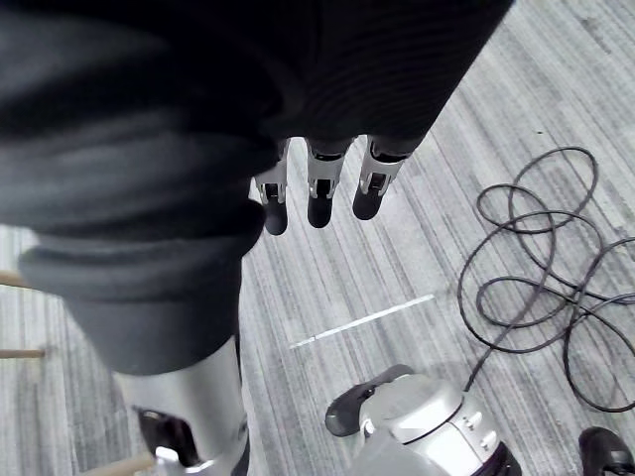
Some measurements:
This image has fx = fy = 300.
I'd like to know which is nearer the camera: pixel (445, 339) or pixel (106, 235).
Pixel (106, 235).

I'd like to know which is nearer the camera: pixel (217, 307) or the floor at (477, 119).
Pixel (217, 307).

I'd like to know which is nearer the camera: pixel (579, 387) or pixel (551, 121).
Pixel (579, 387).

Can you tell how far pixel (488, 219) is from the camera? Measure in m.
About 0.578 m.

